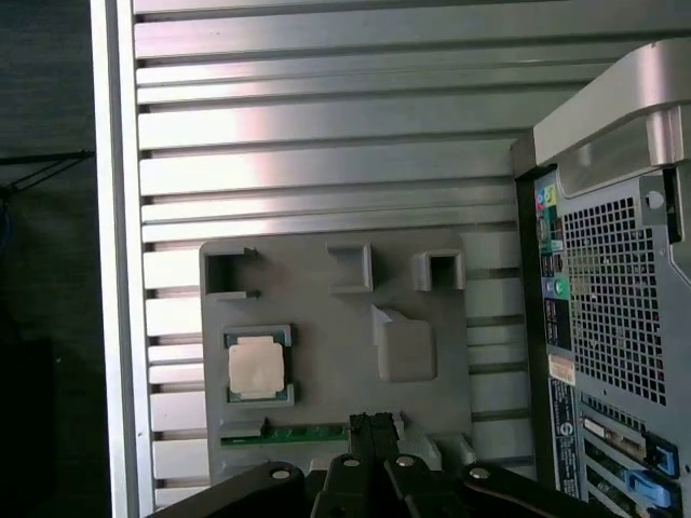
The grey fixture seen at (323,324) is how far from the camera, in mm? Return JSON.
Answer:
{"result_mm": 353}
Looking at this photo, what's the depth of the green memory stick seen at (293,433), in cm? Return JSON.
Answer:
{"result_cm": 33.6}
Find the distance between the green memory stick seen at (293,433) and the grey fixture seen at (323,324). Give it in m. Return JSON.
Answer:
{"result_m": 0.089}
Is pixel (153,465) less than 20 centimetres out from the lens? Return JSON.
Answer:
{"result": false}
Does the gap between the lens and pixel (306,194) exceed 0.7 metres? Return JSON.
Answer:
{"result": false}
